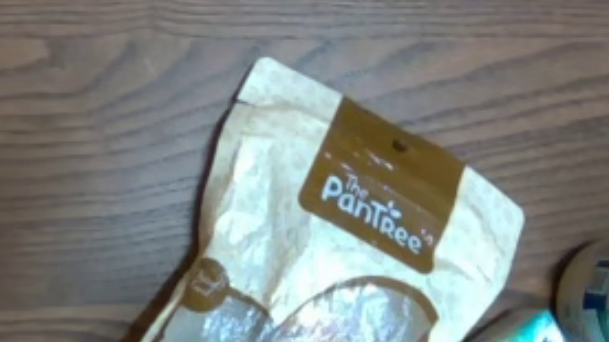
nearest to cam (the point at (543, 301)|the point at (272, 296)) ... The point at (272, 296)
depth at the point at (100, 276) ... 13 inches
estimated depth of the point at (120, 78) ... 13 inches
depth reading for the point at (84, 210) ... 13 inches
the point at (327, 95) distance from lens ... 14 inches
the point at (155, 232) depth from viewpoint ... 13 inches
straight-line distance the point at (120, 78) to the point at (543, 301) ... 9 inches
